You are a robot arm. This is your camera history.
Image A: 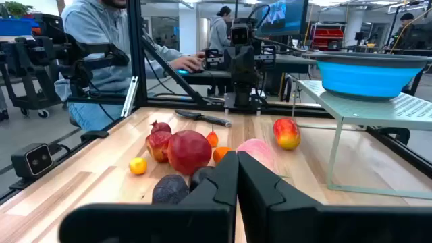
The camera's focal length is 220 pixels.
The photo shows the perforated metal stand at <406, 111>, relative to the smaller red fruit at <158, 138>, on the right.
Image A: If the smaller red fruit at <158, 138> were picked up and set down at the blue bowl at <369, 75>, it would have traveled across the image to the right.
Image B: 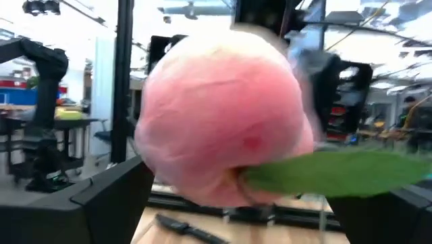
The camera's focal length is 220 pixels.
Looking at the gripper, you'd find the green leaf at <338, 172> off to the right in this shot.
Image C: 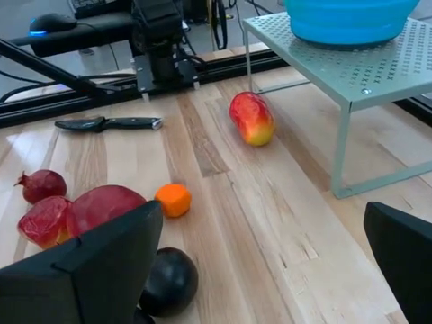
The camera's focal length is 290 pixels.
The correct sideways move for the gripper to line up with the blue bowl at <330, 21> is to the right.
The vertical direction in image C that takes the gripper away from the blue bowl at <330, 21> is down.
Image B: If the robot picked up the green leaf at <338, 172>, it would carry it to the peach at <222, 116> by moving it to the left in the frame.
